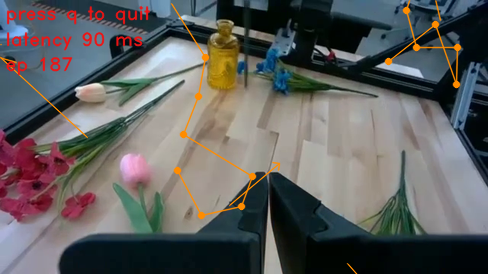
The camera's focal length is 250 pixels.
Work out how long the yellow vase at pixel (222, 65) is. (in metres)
That's around 0.133 m.
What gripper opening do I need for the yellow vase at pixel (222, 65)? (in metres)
My estimate is 0.062 m.
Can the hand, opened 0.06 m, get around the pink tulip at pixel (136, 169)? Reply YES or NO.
YES.
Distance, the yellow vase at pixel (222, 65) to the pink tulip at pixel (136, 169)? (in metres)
Estimated: 0.270 m.
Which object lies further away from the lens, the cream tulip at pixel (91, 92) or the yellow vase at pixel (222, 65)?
The yellow vase sits farther back.
